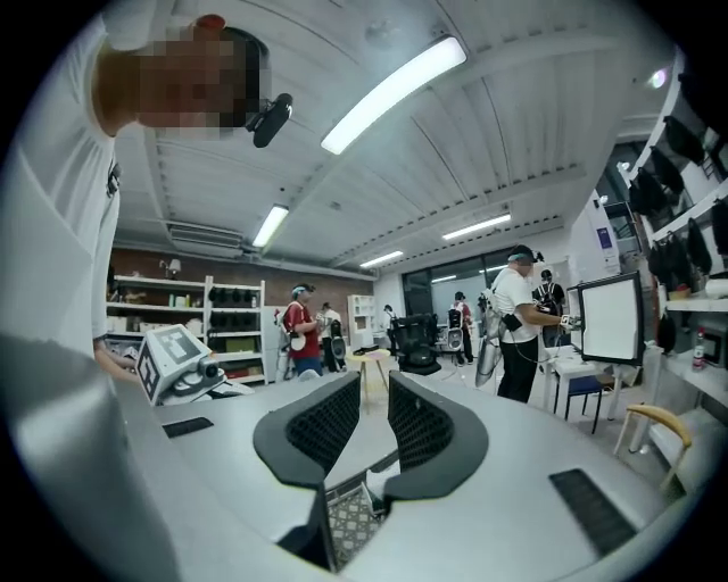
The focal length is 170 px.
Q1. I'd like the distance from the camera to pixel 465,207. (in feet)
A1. 8 feet

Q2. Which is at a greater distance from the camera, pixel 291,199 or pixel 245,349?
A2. pixel 245,349

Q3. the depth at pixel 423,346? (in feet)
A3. 9 feet

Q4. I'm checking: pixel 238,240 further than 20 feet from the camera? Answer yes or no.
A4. no

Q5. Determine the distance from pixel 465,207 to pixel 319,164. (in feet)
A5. 8 feet

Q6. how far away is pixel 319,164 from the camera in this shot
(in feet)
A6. 6 feet

